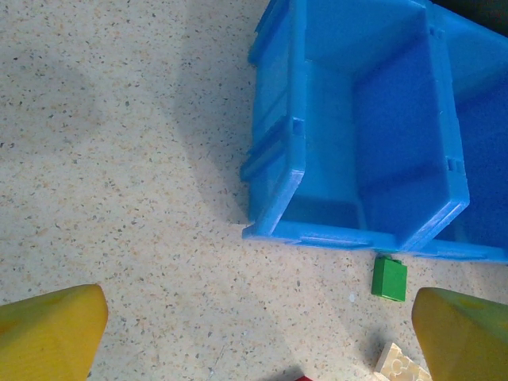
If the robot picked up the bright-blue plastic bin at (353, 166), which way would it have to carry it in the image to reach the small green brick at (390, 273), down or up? down
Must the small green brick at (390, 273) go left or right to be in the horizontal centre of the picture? left
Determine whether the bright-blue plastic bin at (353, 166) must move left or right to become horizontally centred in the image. left
